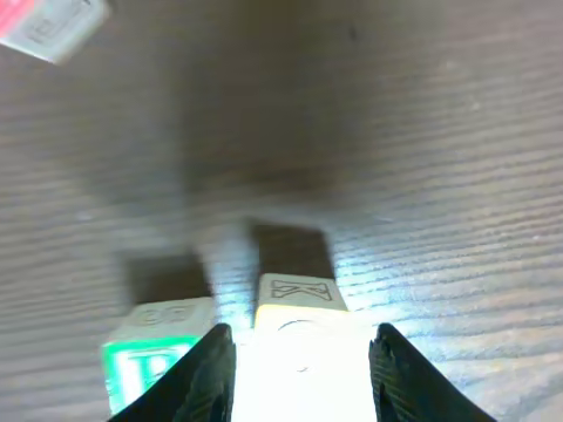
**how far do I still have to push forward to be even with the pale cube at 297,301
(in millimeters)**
26 mm

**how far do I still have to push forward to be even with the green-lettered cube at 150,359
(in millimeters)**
14 mm

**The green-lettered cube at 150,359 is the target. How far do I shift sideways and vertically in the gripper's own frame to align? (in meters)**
left by 0.045 m / down by 0.021 m

